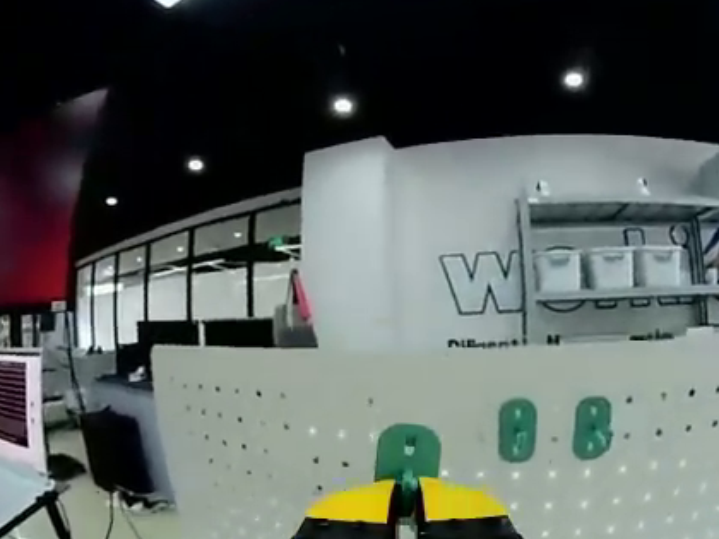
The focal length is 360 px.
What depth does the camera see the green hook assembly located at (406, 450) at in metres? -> around 0.12m
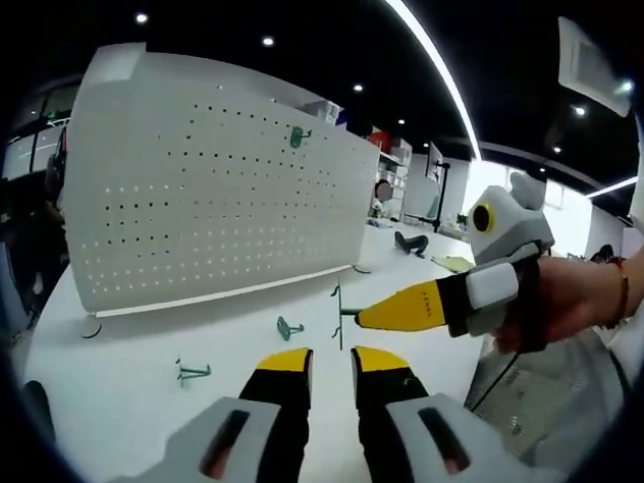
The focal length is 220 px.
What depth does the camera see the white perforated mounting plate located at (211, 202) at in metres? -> around 0.32m
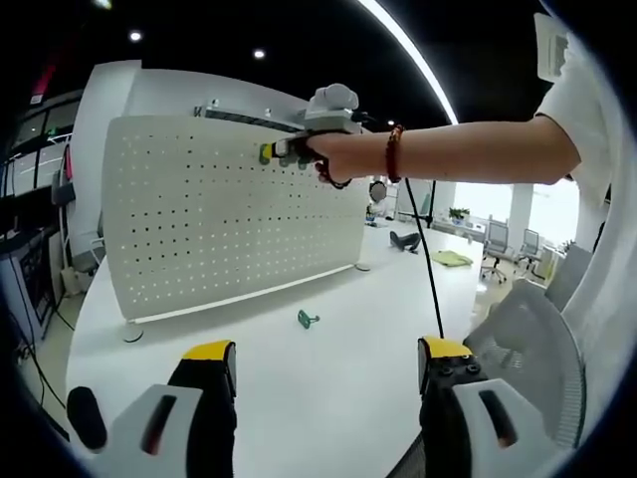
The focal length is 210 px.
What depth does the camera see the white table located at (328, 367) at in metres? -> around 0.28m
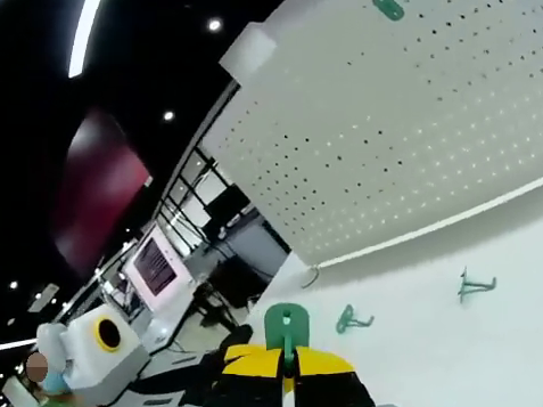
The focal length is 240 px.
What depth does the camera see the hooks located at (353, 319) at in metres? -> around 0.29m
